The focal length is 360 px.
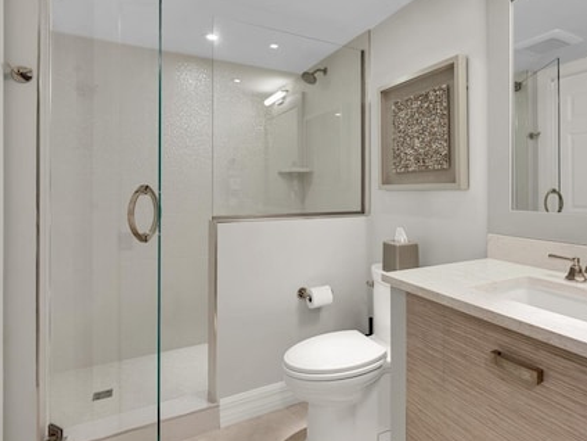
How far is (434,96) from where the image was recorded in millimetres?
1765

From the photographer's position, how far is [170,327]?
2.54 meters

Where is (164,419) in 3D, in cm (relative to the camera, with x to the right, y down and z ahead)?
(-61, 95, 189)

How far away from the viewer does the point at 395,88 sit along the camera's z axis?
2.04m

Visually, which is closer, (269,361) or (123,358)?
(123,358)

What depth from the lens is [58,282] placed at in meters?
1.72

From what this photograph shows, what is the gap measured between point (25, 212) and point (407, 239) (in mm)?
1803

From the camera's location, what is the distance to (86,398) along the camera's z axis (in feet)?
5.68

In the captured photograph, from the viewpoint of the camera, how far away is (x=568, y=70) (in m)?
1.17

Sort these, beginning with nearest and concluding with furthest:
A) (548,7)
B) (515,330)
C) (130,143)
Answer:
1. (515,330)
2. (548,7)
3. (130,143)

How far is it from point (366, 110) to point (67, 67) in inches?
64.1

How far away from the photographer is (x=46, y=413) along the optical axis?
177 cm

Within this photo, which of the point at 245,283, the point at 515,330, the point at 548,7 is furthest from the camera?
the point at 245,283

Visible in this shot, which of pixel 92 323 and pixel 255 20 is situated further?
pixel 255 20

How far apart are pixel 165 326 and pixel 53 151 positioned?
1.33m

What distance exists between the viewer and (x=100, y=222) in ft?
5.42

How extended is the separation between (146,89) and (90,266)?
801 mm

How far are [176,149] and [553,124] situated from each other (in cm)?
194

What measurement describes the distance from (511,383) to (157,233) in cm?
129

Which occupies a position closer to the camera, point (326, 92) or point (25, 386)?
point (25, 386)

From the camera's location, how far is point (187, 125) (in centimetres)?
221

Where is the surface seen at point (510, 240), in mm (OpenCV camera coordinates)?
(892, 81, 1403)

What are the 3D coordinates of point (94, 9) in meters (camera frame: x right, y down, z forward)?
(-0.85, -0.92, 1.61)
